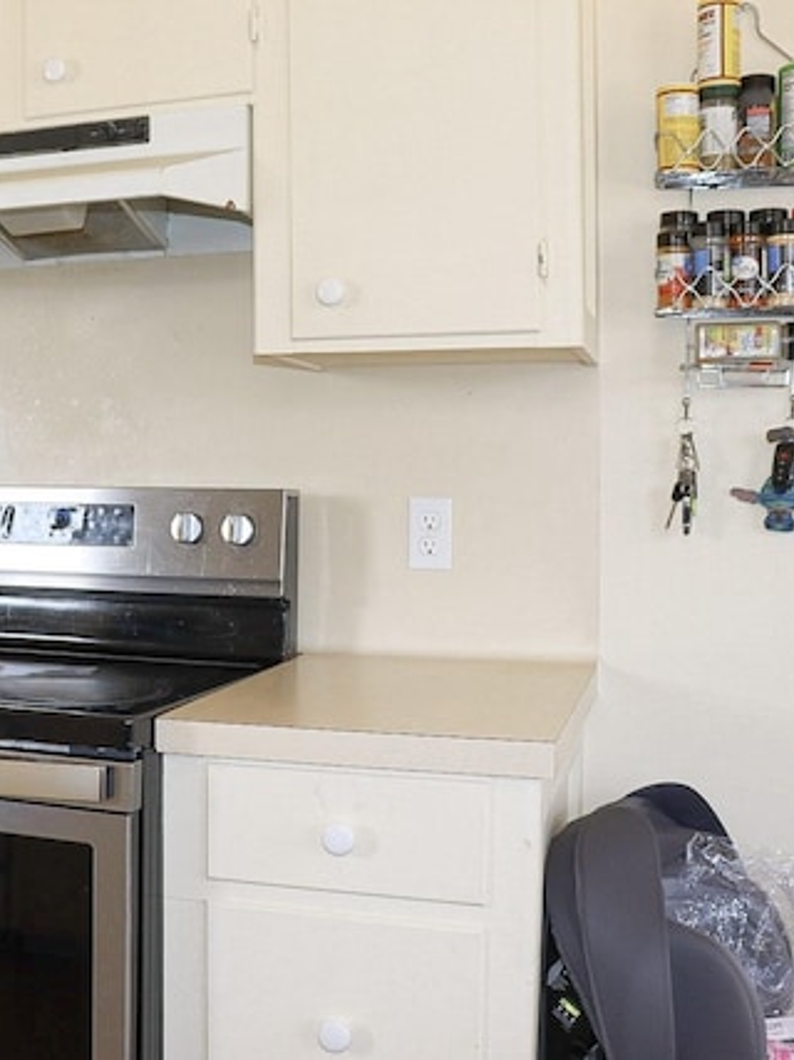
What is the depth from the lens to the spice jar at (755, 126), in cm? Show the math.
Edge pixels: (757, 73), (757, 168)
Real size parallel to the image plane: about 13.2 cm
Size in the image = 168 - 73 = 95 px
Focal length: about 1320 px
Distance = focal length * real size / size in the image = 1320 * 13.2 / 95 = 183.4 cm
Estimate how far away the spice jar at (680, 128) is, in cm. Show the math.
Edge pixels: (677, 84), (678, 171)
Real size parallel to the image plane: about 12.2 cm
Size in the image = sqrt((678 - 677)^2 + (171 - 84)^2) = 87 px
Distance = focal length * real size / size in the image = 1320 * 12.2 / 87 = 185.1 cm
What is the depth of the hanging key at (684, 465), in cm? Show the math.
Edge pixels: (689, 396), (670, 530)
Real size parallel to the image plane: about 20.1 cm
Size in the image = sqrt((689 - 670)^2 + (530 - 396)^2) = 135 px
Distance = focal length * real size / size in the image = 1320 * 20.1 / 135 = 196.5 cm
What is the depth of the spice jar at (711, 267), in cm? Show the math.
Edge pixels: (707, 215), (711, 308)
Real size parallel to the image plane: about 13.1 cm
Size in the image = sqrt((711 - 707)^2 + (308 - 215)^2) = 93 px
Distance = focal length * real size / size in the image = 1320 * 13.1 / 93 = 185.9 cm
